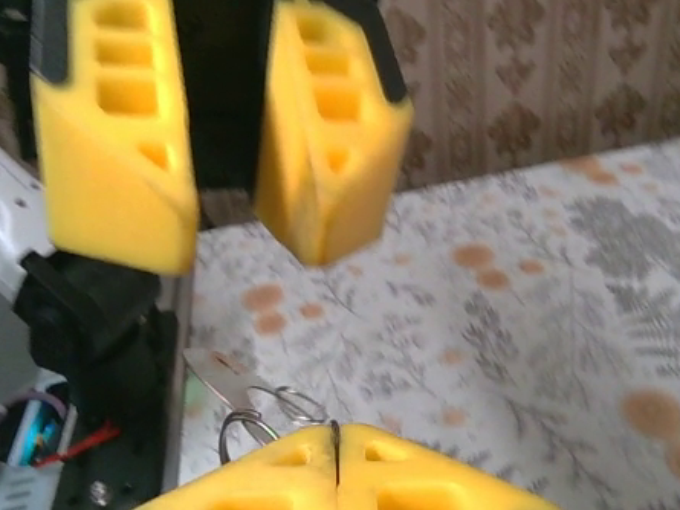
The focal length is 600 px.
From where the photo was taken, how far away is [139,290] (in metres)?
0.408

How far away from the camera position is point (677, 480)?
363 millimetres

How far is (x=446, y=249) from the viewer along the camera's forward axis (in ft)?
1.932

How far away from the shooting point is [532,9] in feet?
2.213

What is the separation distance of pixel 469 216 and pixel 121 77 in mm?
556

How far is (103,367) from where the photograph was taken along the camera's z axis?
405 millimetres

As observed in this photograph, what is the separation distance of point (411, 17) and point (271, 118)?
22.88 inches

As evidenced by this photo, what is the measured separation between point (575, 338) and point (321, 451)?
16.98 inches

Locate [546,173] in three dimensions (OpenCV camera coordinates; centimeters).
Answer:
(23.8, -9.4, 68.8)

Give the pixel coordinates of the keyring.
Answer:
(281, 403)

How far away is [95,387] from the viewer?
412 millimetres

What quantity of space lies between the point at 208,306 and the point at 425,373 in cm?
21.9

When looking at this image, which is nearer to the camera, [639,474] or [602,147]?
[639,474]

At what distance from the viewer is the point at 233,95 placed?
166 mm

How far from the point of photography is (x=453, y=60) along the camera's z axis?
0.692 meters

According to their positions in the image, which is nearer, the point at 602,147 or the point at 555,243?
the point at 555,243

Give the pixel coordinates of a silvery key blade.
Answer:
[214,373]

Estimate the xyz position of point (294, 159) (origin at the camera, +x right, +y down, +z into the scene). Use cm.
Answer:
(-0.9, -1.9, 11.7)
